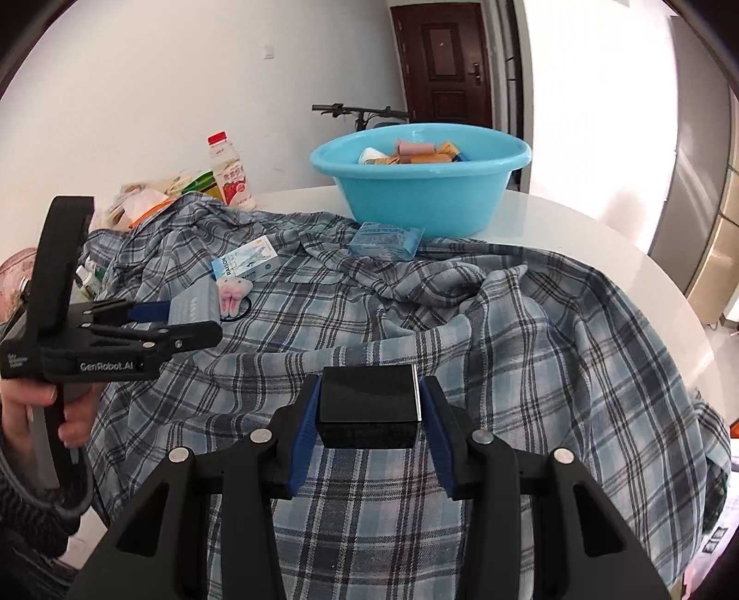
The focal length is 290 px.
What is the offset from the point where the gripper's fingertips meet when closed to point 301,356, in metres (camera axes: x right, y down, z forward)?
(-0.052, 0.000, 0.084)

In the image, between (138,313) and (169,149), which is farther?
(169,149)

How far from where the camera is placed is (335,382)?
0.114 m

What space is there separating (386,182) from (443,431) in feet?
0.844

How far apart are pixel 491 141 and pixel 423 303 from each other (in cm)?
32.9

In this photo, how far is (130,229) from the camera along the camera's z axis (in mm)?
457

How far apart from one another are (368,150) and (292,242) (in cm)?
20.1

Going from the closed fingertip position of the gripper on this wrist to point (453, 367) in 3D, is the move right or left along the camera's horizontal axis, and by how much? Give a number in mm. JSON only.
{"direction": "right", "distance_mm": 63}

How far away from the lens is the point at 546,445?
0.504 feet

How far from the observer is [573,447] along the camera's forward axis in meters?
0.131

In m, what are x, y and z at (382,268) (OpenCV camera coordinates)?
(0.015, -0.044, 0.308)

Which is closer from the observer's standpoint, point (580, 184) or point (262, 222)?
point (262, 222)

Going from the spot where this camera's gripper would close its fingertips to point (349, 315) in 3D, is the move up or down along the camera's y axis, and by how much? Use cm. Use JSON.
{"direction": "up", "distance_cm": 3.0}

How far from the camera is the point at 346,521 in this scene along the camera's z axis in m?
0.150

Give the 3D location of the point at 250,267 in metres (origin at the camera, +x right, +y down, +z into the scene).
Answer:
(-0.153, -0.055, 0.344)

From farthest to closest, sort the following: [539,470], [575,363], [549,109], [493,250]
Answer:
[549,109] > [493,250] > [575,363] > [539,470]

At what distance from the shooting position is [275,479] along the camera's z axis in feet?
0.202

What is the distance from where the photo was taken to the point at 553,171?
3.861 ft

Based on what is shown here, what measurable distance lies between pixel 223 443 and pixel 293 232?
0.954 ft

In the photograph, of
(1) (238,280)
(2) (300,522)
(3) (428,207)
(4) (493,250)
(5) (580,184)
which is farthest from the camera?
(5) (580,184)

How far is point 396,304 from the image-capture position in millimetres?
274

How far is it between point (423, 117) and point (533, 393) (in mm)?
4351

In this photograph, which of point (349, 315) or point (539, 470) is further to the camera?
point (349, 315)

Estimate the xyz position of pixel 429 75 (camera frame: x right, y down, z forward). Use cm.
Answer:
(85.7, -323.9, 288.0)

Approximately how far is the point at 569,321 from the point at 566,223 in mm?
245

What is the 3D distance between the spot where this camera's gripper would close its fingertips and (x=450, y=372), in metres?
0.099

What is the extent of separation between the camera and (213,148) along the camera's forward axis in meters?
0.450
